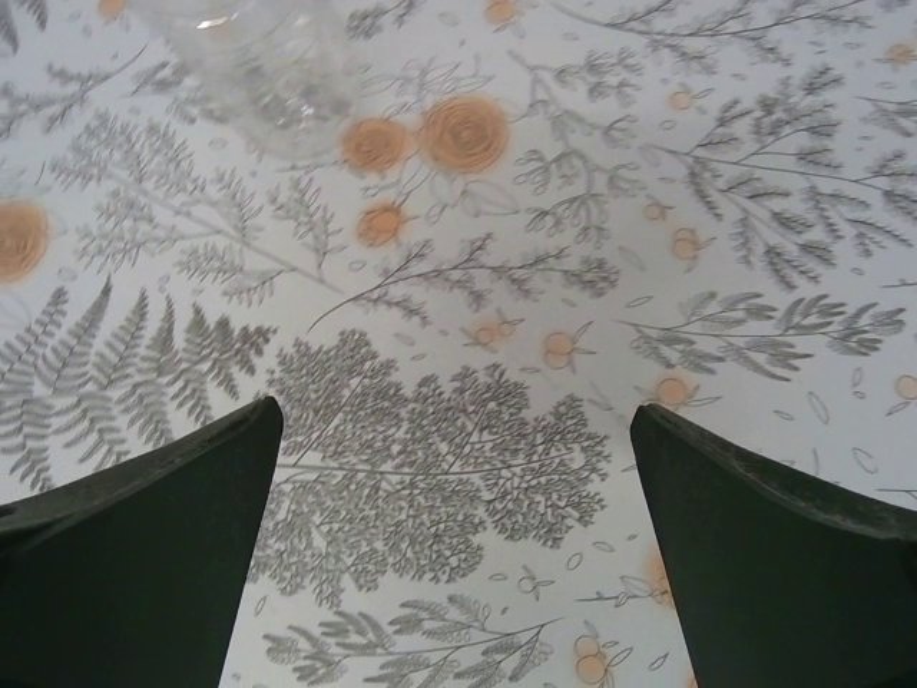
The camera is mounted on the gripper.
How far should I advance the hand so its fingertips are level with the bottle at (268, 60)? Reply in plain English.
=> Along where the gripper points, the separation between its tips and the bottle at (268, 60) is 0.193 metres.
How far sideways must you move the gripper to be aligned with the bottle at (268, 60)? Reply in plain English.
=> Compared with the fingertips, the bottle at (268, 60) sits off to the side by 0.091 metres left.
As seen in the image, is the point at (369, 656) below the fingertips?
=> Yes.
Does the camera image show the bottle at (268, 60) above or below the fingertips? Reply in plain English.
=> In the camera image, the bottle at (268, 60) is above the fingertips.
